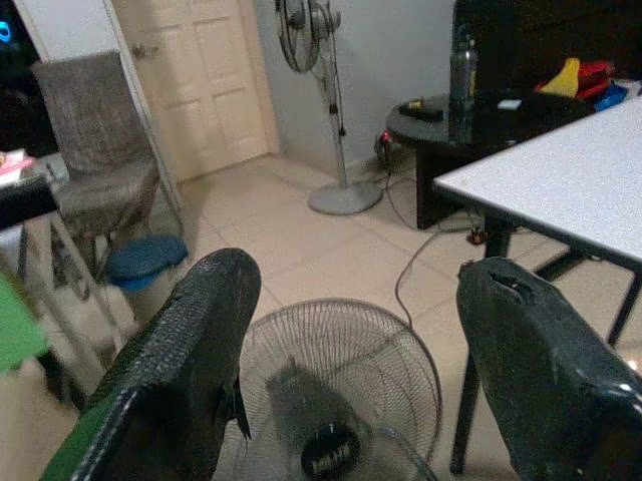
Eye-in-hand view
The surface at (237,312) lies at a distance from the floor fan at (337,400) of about 59.5cm.
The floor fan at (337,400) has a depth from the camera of 63.0cm.
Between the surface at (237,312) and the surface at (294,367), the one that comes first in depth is the surface at (237,312).
